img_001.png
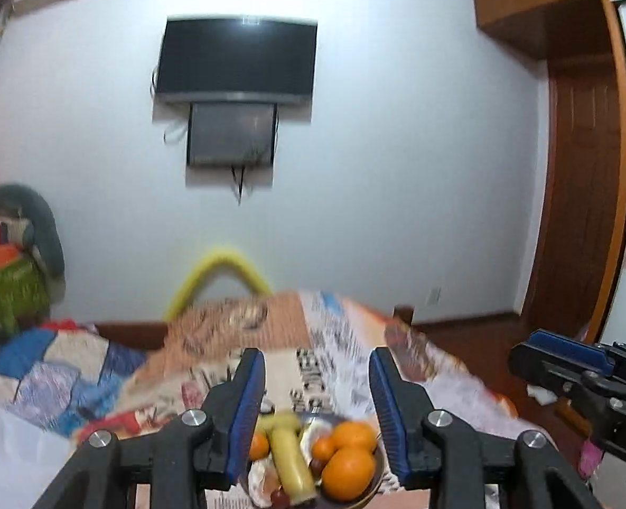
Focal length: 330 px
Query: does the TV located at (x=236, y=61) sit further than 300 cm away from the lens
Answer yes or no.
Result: no
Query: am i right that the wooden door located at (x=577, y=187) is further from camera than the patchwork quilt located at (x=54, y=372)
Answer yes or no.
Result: yes
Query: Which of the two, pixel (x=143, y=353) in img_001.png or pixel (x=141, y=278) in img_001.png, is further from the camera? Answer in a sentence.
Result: Between pixel (x=143, y=353) in img_001.png and pixel (x=141, y=278) in img_001.png, the one lying at greater depth is pixel (x=141, y=278) in img_001.png.
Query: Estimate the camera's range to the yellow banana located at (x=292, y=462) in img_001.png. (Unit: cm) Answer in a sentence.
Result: The estimated depth of the yellow banana located at (x=292, y=462) in img_001.png from the camera is 32 cm.
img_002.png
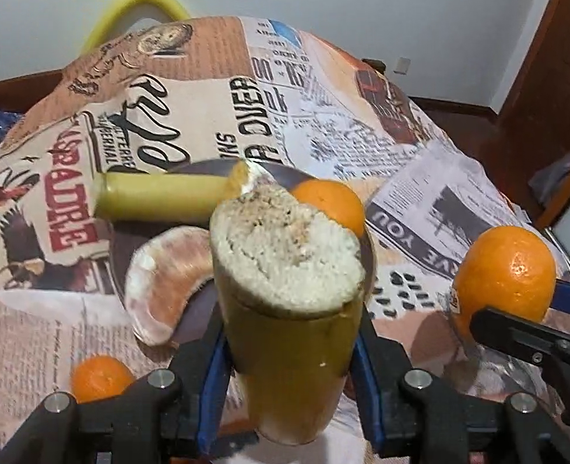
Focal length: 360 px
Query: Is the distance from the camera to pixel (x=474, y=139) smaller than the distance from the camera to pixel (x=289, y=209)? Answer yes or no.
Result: no
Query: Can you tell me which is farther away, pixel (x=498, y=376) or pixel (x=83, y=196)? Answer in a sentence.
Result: Of pixel (x=498, y=376) and pixel (x=83, y=196), the more distant from the viewpoint is pixel (x=83, y=196).
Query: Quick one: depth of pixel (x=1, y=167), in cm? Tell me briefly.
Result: Measured from the camera, pixel (x=1, y=167) is 35 cm away.
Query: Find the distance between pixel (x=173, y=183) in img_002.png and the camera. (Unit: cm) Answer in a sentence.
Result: Along the camera's viewing axis, pixel (x=173, y=183) in img_002.png is 25 cm out.
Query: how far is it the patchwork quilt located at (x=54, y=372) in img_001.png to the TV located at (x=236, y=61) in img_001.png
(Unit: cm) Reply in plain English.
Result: Straight-line distance, the patchwork quilt located at (x=54, y=372) in img_001.png to the TV located at (x=236, y=61) in img_001.png: 140 cm.
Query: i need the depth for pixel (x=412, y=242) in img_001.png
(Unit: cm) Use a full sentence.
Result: The distance from the camera to pixel (x=412, y=242) in img_001.png comes out to 180 cm.
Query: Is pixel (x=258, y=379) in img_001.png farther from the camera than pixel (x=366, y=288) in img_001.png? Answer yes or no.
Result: no
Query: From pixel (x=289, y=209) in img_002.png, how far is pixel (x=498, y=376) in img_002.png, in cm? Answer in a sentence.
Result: Pixel (x=498, y=376) in img_002.png lies at a distance from pixel (x=289, y=209) in img_002.png of about 23 cm.
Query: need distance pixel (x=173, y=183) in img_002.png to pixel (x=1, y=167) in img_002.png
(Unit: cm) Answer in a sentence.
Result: Pixel (x=173, y=183) in img_002.png and pixel (x=1, y=167) in img_002.png are 30 cm apart.
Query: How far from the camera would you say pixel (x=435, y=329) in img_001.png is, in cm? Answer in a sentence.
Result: The estimated depth of pixel (x=435, y=329) in img_001.png from the camera is 201 cm.
